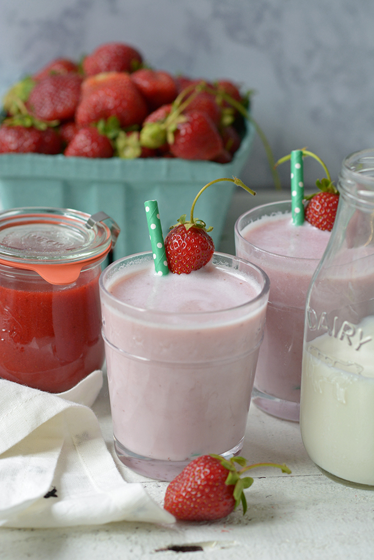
Measure the strawberry with green stem @ 177,117 for me, longest side.
1: 8.0 centimeters
2: 14.8 centimeters
1
Give the depth of the green polka dot straw @ 297,187 relative to the camera.
1: 45.8 centimeters
2: 119.7 centimeters
3: 74.1 centimeters
4: 193.3 centimeters
1
Would you mind estimating how wide the glass of strawberry milk @ 180,358 is?
1: 6.5 centimeters
2: 2.0 centimeters
3: 3.6 centimeters
1
